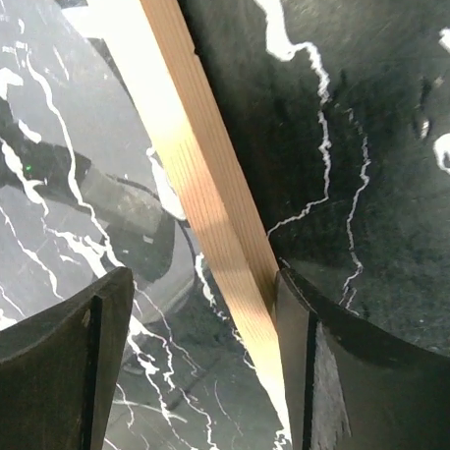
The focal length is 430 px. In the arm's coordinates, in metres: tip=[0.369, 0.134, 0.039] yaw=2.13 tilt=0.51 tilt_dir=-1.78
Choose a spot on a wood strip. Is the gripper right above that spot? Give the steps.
Wood strip: at (144, 28)
Where the gripper would land: (224, 241)
Offset right in the image ~ -0.013 m
Offset up in the image ~ 0.079 m
Image right, in the arm's axes = (cos(yaw), sin(yaw)) = (cos(2.13), sin(2.13)) = (-0.531, 0.848)
Image up, in the arm's axes = (-sin(yaw), cos(yaw)) = (-0.848, -0.531)
Move = offset right * image right + offset up * image up = -0.013 * (-0.531, 0.848) + 0.079 * (-0.848, -0.531) = (-0.060, -0.053) m
New position = tip + move = (0.369, 0.134) + (-0.060, -0.053) = (0.309, 0.081) m
Distance to move = sqrt((-0.060)**2 + (-0.053)**2) = 0.080 m
Lined up (within 0.02 m)? 0.080 >= 0.02, so no
